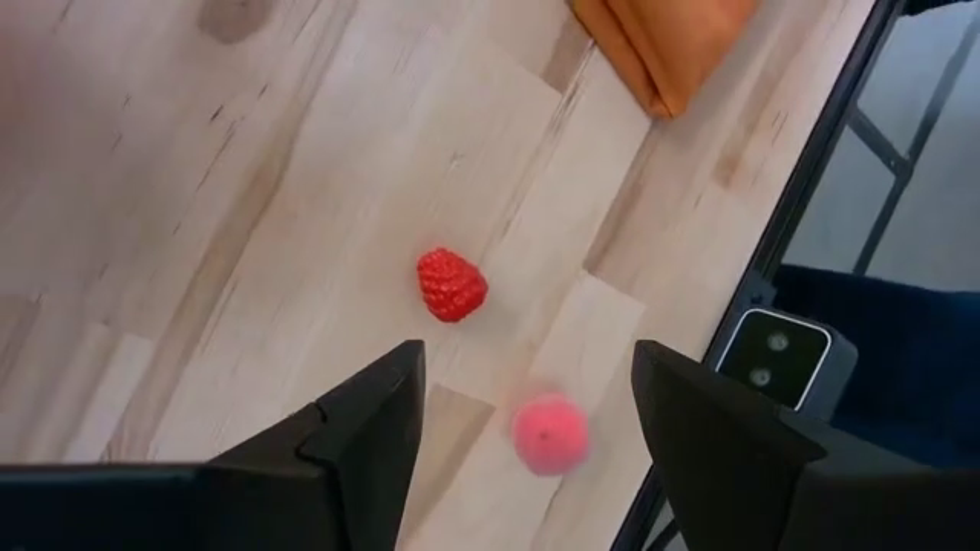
1. Which is safer from a crop that removes the bottom part of the photo, the small red raspberry @ column 450, row 277 or the matte pink ball @ column 548, row 429?
The small red raspberry
2. Were the photo printed and hung upside down on a wall, which of the small red raspberry @ column 450, row 277 or the matte pink ball @ column 548, row 429 would be seen nearer the floor?
The small red raspberry
